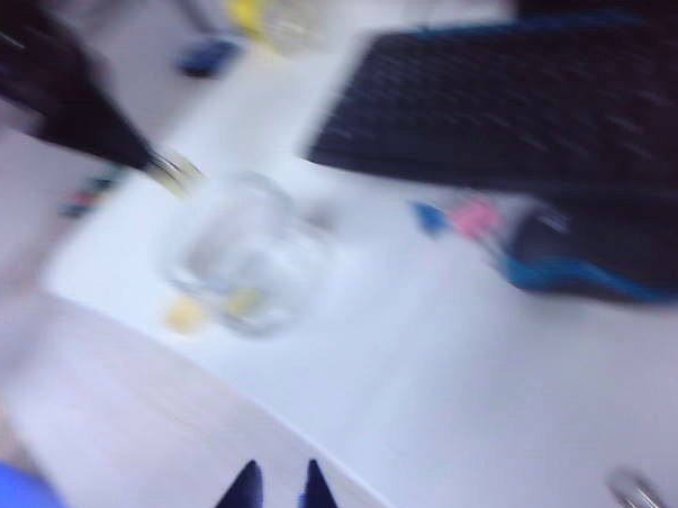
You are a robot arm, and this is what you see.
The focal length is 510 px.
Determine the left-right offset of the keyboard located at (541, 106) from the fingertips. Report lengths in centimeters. Right by 14 centimeters
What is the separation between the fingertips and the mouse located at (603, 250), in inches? 8 inches
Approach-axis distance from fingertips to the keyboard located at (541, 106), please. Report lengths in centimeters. 28 centimeters
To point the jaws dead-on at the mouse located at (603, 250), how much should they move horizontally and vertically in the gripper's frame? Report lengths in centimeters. Right by 14 centimeters; down by 4 centimeters
